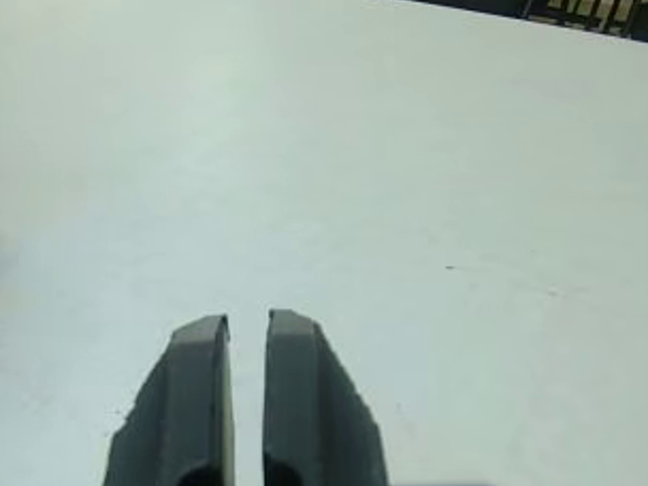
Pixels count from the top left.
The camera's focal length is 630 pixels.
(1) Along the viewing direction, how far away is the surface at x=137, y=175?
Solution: Approx. 313 mm.
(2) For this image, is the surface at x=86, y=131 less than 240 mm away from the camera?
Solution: No.
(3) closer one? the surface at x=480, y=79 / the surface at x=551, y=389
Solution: The surface at x=551, y=389.
